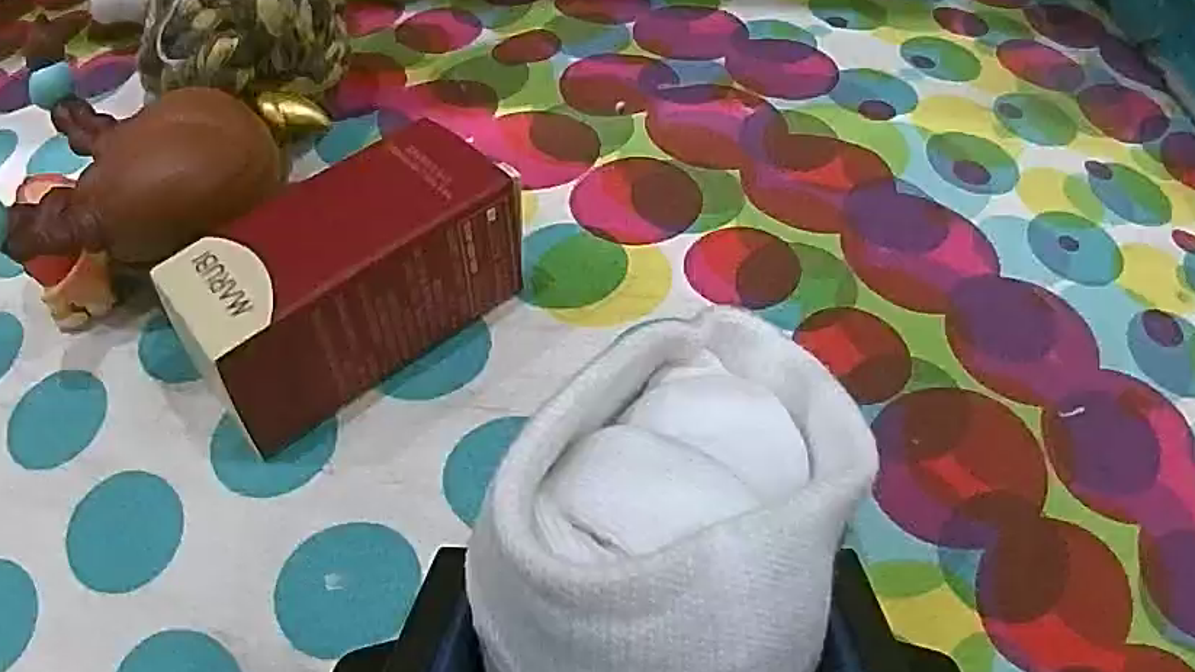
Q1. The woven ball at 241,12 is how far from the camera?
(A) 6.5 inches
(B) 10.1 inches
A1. A

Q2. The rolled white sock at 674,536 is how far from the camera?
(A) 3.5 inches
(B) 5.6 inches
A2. A

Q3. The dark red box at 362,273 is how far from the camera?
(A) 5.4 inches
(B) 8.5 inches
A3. A

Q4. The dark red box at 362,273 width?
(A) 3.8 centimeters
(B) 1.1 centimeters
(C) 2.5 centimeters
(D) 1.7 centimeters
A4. A

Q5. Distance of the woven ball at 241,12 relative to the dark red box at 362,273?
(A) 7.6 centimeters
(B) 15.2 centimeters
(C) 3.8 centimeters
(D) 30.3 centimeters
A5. A

